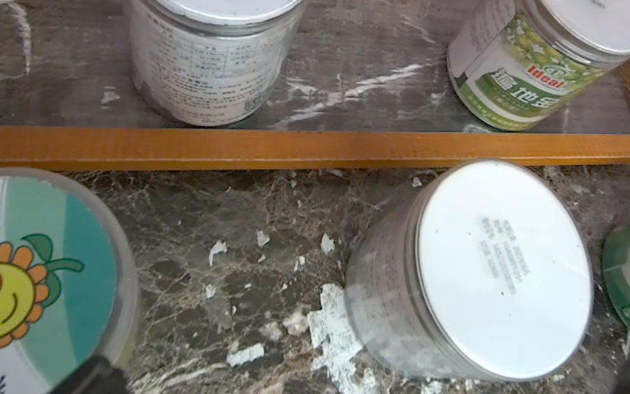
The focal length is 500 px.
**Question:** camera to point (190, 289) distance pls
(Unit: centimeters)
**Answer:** 27.8 centimeters

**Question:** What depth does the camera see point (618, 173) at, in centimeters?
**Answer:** 36.6 centimeters

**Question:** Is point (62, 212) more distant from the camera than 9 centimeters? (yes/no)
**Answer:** yes

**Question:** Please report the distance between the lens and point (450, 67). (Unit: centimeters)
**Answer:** 32.8 centimeters

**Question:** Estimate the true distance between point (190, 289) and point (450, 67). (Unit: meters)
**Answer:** 0.205 meters

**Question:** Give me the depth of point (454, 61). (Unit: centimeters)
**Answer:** 32.2 centimeters

